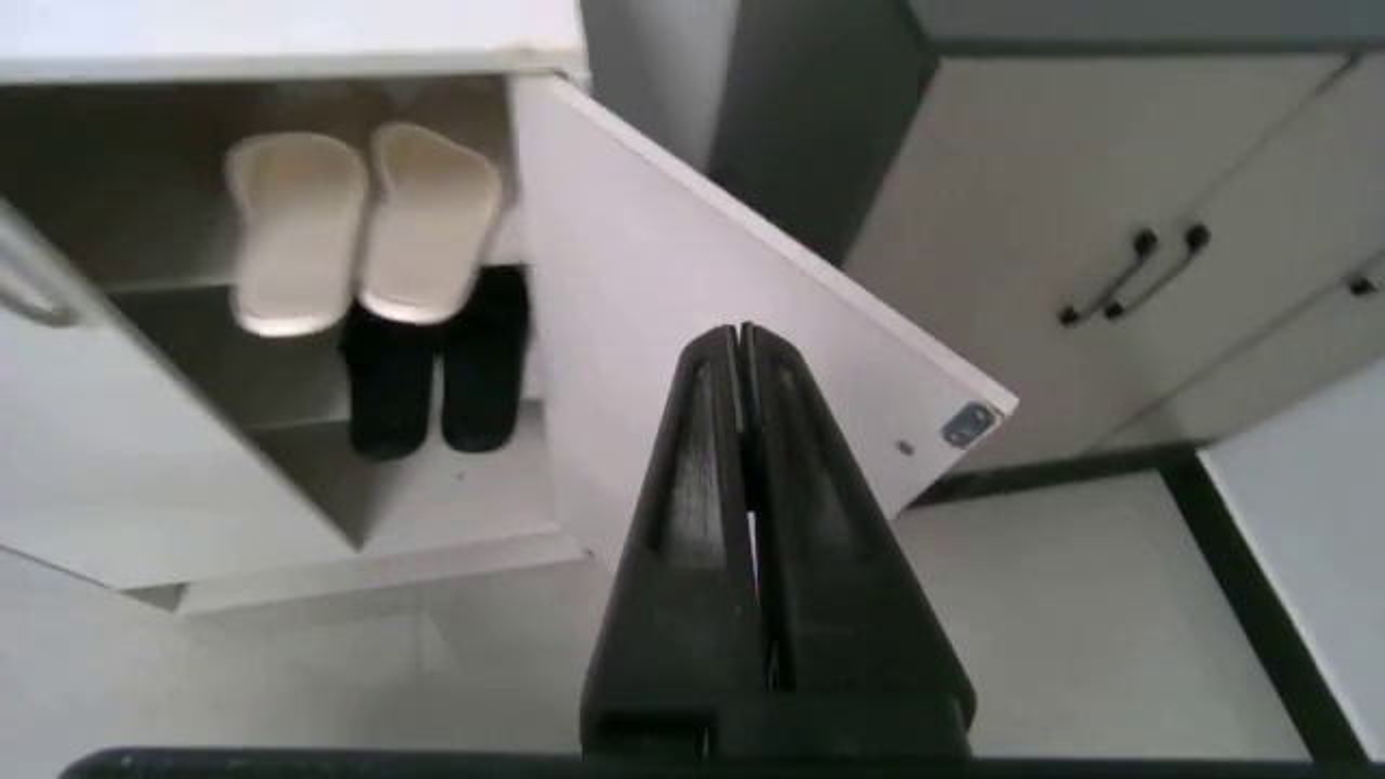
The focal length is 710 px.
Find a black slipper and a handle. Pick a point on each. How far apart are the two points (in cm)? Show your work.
Black slipper: pixel (492, 371), depth: about 77.6 cm
Handle: pixel (1074, 314), depth: about 66.0 cm
Difference across the image: about 58.1 cm
Depth difference = 77.6 - 66.0 = 11.6 cm
Distance = sqrt(difference across the image^2 + depth difference^2) = sqrt(58.1^2 + 11.6^2) = 59.2 cm
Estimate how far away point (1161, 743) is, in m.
1.087
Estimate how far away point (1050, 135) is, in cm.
45.8
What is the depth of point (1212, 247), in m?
0.618
